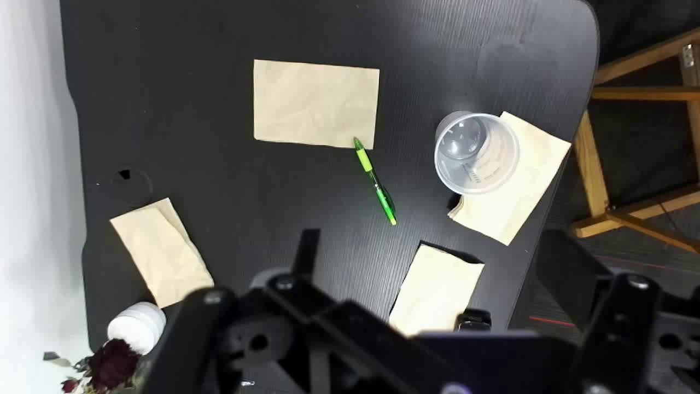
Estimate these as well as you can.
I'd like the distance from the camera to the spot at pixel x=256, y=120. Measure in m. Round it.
Its depth is about 0.56 m.
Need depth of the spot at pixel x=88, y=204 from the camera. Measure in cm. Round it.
The depth is 62 cm.
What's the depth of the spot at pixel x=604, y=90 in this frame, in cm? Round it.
Approximately 136 cm.
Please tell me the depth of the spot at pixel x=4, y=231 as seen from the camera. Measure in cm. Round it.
Depth: 54 cm.
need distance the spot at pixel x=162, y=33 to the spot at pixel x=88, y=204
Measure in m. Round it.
approx 0.29 m
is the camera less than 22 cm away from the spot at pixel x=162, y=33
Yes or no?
No.
